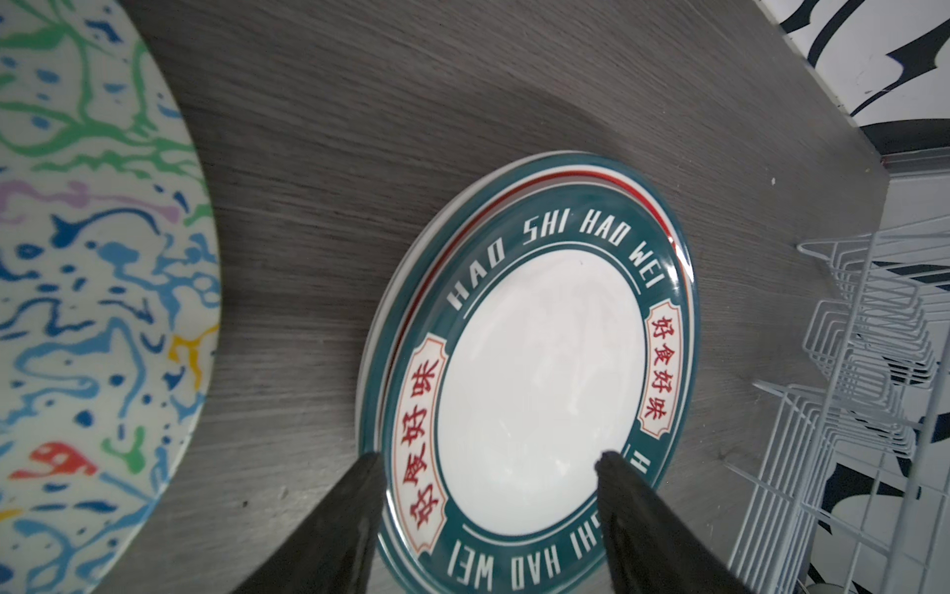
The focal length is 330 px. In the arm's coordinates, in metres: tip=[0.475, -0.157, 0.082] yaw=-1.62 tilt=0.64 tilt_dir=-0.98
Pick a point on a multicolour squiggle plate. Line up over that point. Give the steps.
Multicolour squiggle plate: pixel (110, 281)
Where the gripper would land: (433, 417)
Error right in the picture ≈ -0.088 m
Error up in the picture ≈ 0.051 m
Picture right, in the arm's axes = (cos(yaw), sin(yaw)) = (cos(-1.62), sin(-1.62)) = (-0.049, -0.999)
Picture up, in the arm's axes = (-sin(yaw), cos(yaw)) = (0.999, -0.049)
Move = error right * picture right + error up * picture up = -0.088 * (-0.049, -0.999) + 0.051 * (0.999, -0.049) = (0.055, 0.085) m
Goal = tip + move = (0.475, -0.157) + (0.055, 0.085) = (0.530, -0.072) m
Distance to move = sqrt(0.055^2 + 0.085^2) = 0.101 m
Lined up to begin with (within 0.02 m)? 0.101 >= 0.02, so no
